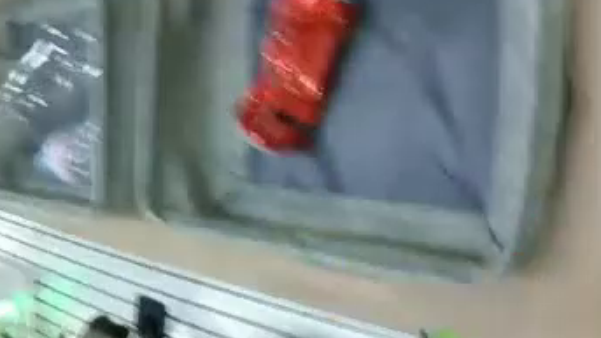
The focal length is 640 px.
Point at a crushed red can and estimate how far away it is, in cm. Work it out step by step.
Location: (312, 18)
Edge pixels: (261, 54), (330, 78)
Span in pixels = √((330 − 261)² + (78 − 54)²) = 73 px
True span ≈ 5.2 cm
Distance = focal length × true span ÷ span in pixels = 640 × 5.2 ÷ 73 = 45.6 cm
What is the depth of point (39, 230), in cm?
101.0
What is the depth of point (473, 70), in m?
0.387
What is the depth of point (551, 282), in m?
0.368
